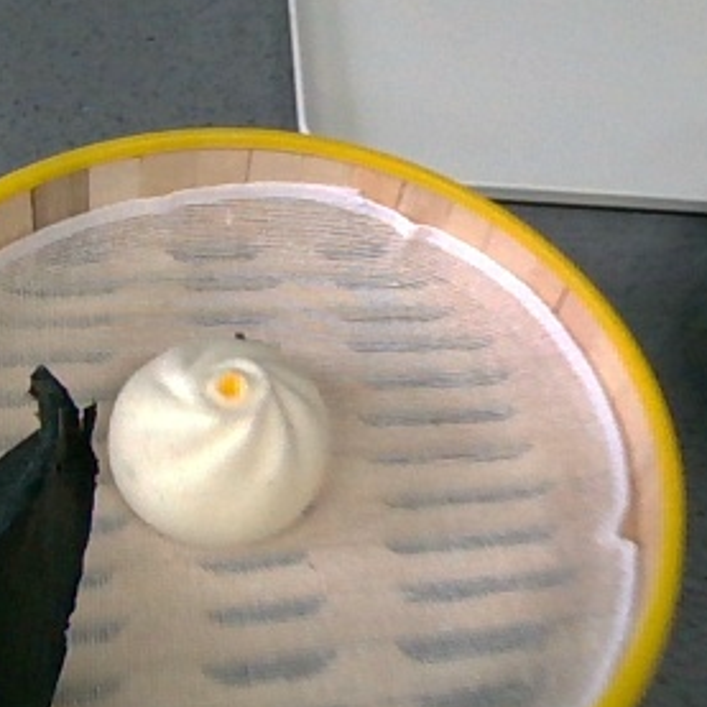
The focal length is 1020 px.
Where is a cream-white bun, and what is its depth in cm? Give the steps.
Location: (218, 430)
Edges: (209, 342), (228, 545)
Size in the image = sqrt((228 - 209)**2 + (545 - 342)**2) = 204 px
Real size ~ 5.2 cm
Distance from the camera = focal length * real size / size in the image = 1020 * 5.2 / 204 = 26.0 cm
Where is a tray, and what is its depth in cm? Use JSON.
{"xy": [552, 57], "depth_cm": 54.7}
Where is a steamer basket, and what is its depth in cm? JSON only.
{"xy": [144, 167], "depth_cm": 31.8}
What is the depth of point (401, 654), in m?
0.247
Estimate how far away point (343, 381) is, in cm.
31.0
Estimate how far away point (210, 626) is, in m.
0.244
